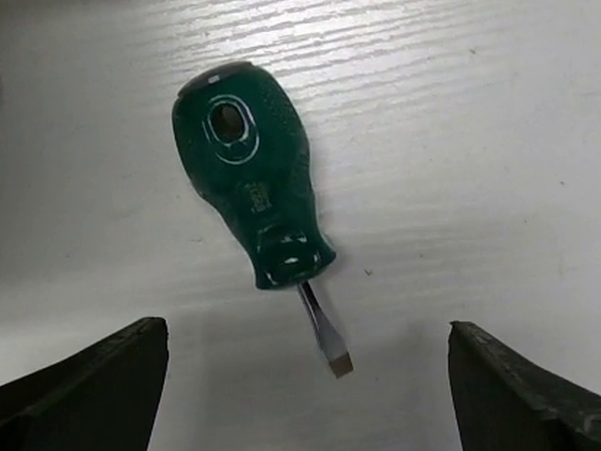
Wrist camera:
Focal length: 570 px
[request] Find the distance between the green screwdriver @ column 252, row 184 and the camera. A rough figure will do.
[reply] ~6 in
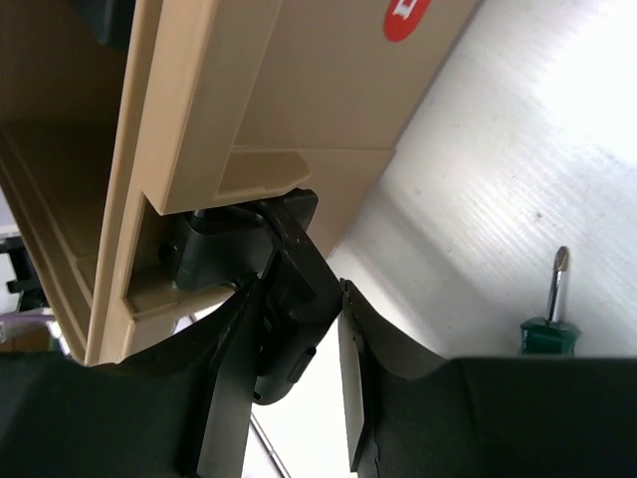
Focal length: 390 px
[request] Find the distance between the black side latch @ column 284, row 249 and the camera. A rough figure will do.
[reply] ~5 in
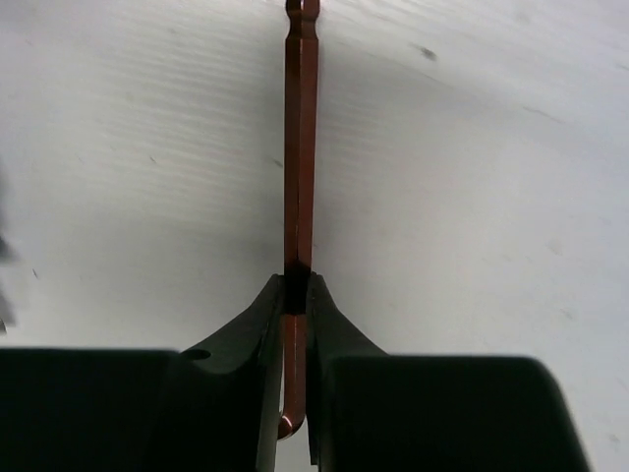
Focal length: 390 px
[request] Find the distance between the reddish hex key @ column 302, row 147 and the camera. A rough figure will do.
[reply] ~5 in
